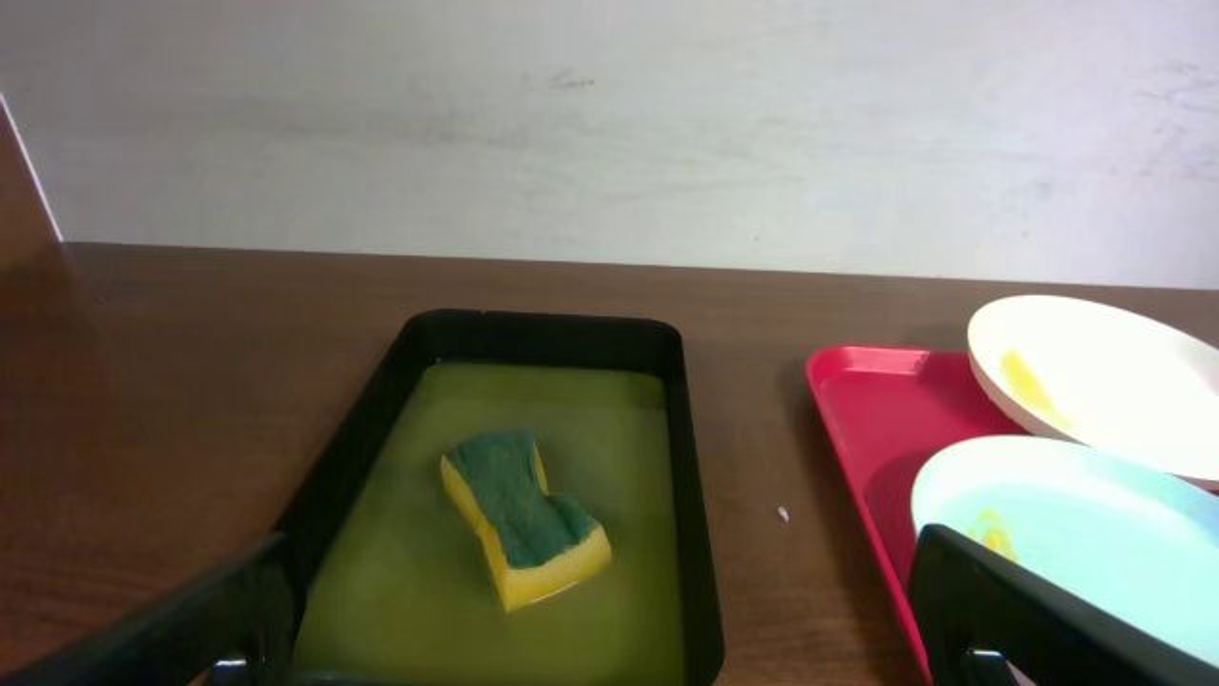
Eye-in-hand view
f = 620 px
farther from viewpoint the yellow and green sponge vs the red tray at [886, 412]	red tray
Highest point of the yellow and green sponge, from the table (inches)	1.1
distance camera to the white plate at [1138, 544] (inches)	12.7
